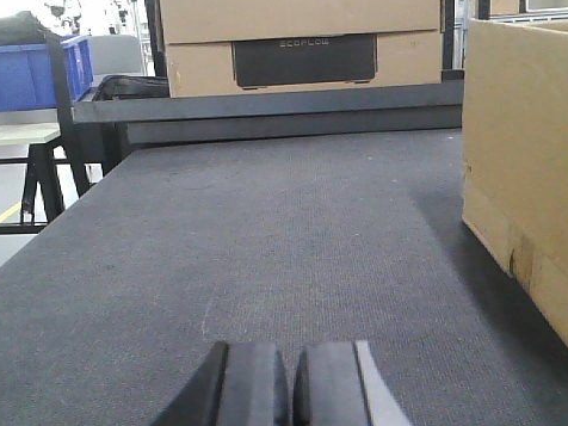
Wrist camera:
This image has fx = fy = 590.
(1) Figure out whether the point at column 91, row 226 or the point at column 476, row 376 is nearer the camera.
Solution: The point at column 476, row 376 is in front.
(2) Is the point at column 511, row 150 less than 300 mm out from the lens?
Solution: no
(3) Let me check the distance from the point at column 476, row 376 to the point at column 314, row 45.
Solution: It's about 709 mm.
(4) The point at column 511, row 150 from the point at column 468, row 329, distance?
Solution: Just about 142 mm.
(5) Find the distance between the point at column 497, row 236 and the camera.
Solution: Around 514 mm.
